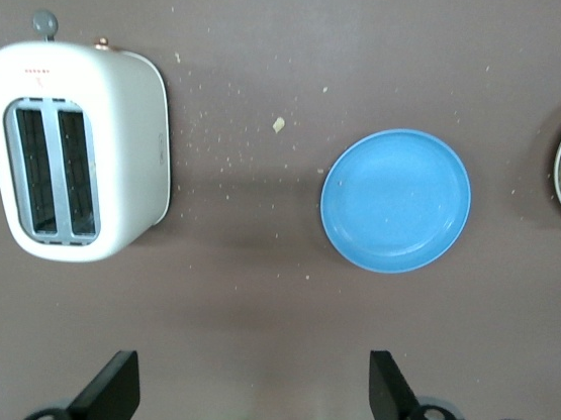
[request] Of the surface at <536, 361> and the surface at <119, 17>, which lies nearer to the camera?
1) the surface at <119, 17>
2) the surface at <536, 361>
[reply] 1
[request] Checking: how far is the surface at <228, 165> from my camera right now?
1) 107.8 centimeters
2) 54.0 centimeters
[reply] 2
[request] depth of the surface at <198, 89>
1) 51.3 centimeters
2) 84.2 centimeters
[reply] 1
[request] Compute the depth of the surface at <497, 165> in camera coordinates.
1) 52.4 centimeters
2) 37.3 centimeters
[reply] 1
